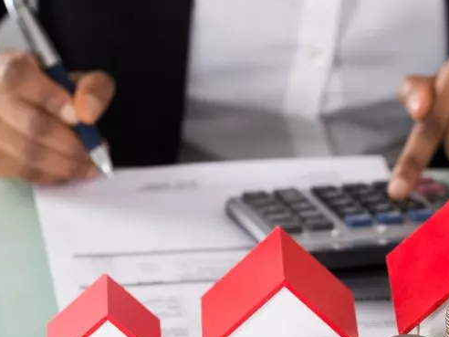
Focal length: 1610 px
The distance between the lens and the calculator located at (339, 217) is 99 centimeters.
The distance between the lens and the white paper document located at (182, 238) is 100 centimeters.
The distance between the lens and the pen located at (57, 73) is 113 centimeters.
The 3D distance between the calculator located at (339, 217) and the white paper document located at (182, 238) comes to 10 centimeters.
